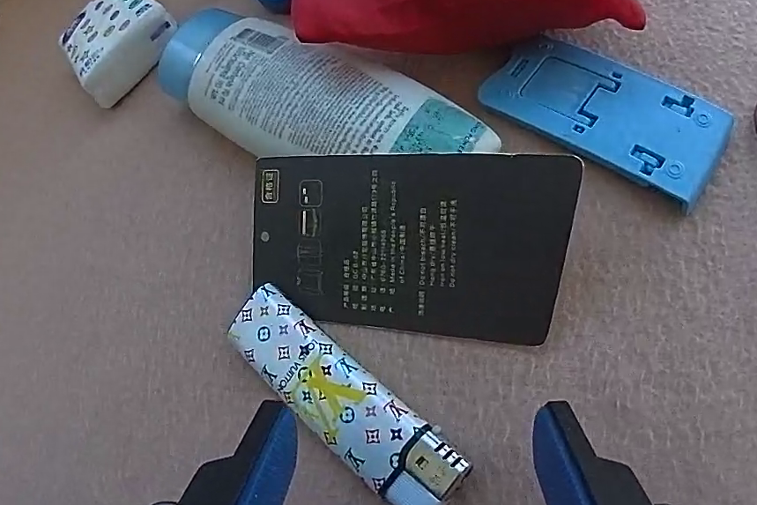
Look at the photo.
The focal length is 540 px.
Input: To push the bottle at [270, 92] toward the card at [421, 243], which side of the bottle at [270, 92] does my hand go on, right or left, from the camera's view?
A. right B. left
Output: B. left
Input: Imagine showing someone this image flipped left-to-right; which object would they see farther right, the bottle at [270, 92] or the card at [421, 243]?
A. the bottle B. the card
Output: A. the bottle
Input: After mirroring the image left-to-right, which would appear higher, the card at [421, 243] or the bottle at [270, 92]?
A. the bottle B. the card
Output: A. the bottle
